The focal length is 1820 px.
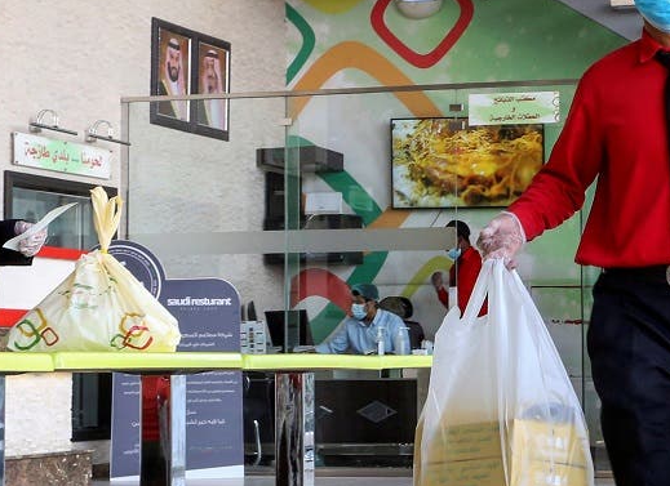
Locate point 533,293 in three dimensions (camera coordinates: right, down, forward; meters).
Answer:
(1.10, 0.28, 10.02)

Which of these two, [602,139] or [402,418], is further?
[402,418]

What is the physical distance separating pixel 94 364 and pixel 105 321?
0.21 metres

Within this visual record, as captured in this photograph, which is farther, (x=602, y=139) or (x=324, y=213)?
(x=324, y=213)

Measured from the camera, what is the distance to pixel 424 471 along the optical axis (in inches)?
136

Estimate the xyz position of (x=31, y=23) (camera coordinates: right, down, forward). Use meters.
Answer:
(-1.73, -1.26, 10.51)

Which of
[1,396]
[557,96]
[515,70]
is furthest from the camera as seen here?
[515,70]

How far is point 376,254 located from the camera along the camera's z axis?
10.5m

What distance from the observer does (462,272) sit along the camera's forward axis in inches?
401

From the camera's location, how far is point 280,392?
14.7 ft

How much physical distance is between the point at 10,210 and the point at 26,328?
23.3 feet

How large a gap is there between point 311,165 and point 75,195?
1.44 meters

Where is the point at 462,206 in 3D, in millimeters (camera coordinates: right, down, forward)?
(727, -205, 10350)

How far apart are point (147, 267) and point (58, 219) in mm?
742

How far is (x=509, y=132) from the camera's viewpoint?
10.4m

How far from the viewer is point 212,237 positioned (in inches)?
429

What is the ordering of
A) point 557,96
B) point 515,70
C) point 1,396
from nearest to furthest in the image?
point 1,396, point 557,96, point 515,70

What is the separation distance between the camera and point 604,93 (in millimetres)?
3519

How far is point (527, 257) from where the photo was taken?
1016 centimetres

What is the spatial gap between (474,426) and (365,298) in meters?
7.08

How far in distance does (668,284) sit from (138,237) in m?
8.00

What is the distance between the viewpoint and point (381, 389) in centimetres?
1046

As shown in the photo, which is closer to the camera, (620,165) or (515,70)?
(620,165)
